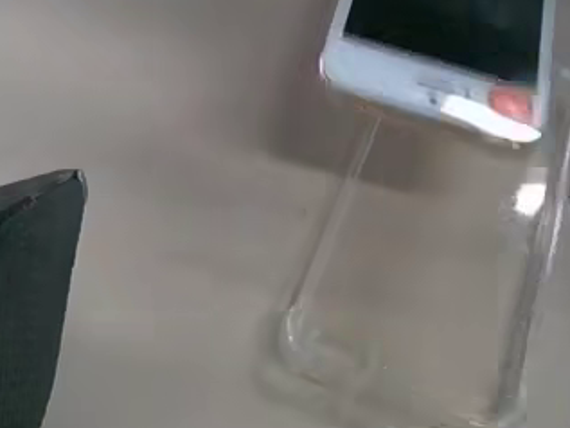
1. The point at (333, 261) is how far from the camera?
183 mm
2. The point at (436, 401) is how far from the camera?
165 mm
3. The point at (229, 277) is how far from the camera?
178 mm
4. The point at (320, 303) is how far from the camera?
177 mm
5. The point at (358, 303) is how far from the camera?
177 mm
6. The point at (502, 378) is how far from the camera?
168 mm
